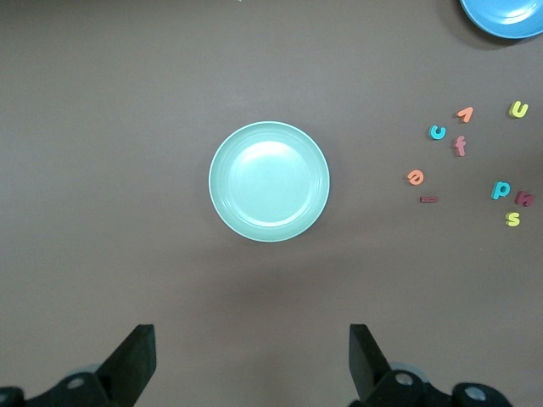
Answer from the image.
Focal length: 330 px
how far do the fingers have to go forward to get to the green plate located at <269, 181>
A: 72.4 cm
B: 40.1 cm
-> B
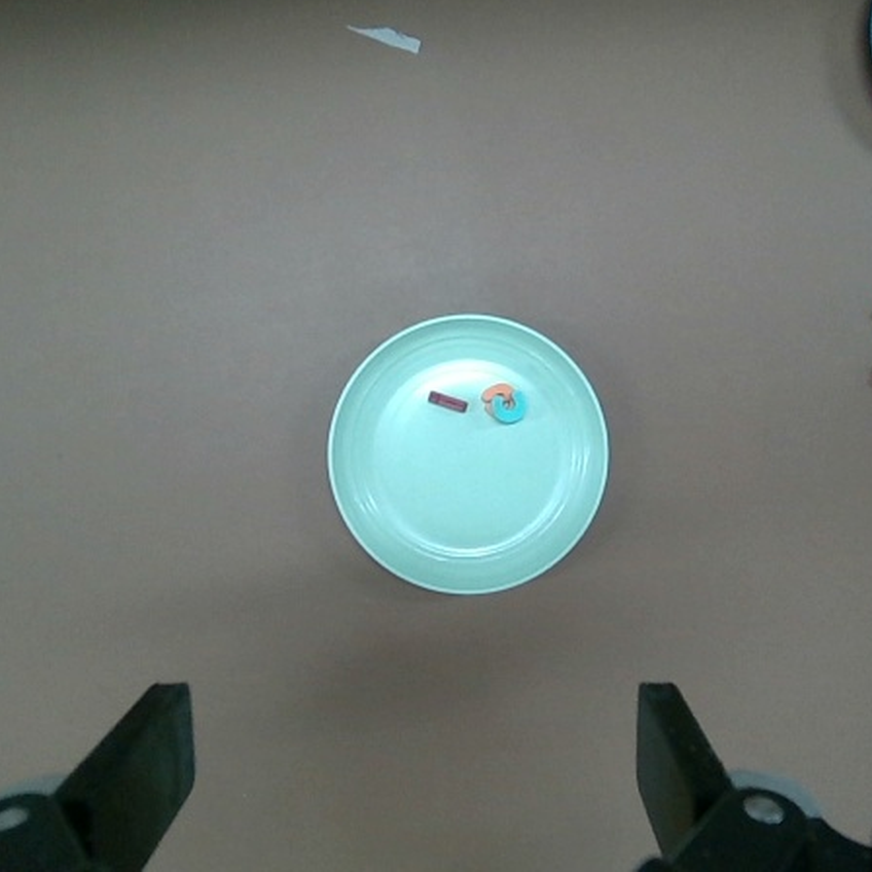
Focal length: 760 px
how far do the fingers have to go forward to get to the green plate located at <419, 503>
A: 21.0 cm
B: 38.3 cm
-> B
